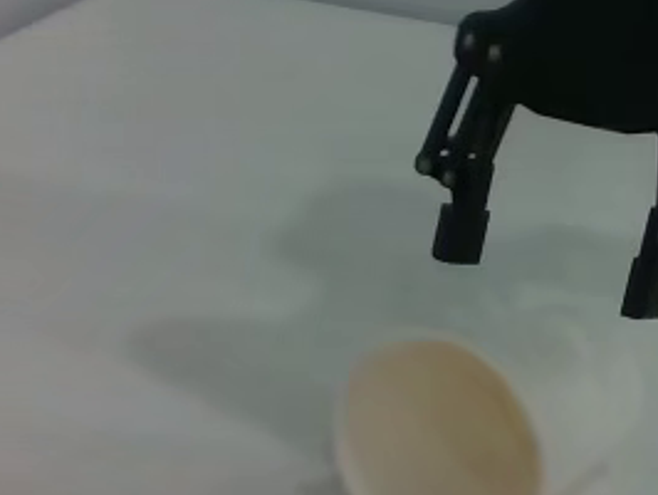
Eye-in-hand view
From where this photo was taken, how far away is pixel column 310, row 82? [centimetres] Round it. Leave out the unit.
80
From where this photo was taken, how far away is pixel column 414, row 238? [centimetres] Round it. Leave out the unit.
64
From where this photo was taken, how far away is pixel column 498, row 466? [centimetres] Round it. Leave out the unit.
46
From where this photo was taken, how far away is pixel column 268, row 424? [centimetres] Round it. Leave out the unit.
50
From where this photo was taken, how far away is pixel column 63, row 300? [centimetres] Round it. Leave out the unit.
57
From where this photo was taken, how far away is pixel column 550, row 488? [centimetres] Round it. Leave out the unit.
47
